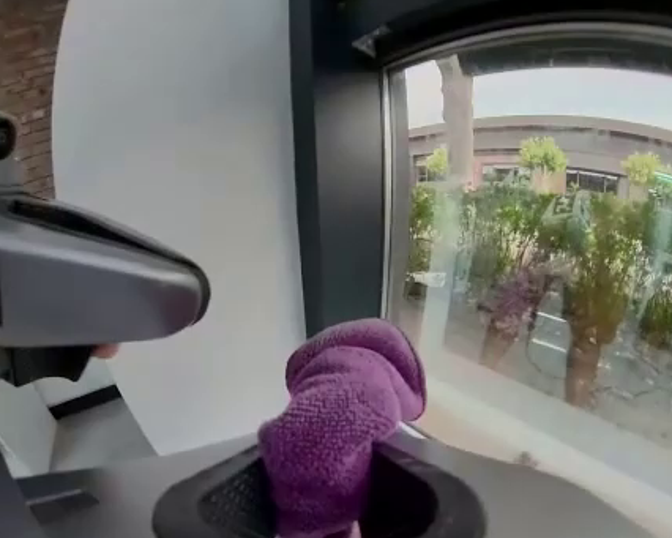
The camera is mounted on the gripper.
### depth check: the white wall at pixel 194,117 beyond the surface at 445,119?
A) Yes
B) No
B

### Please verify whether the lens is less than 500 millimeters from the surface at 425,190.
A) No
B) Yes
B

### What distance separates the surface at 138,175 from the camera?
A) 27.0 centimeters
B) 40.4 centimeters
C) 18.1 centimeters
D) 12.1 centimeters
C

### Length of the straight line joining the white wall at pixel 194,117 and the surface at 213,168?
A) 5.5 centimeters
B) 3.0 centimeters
A

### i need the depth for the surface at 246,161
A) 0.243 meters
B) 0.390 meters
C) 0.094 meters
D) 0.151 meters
A

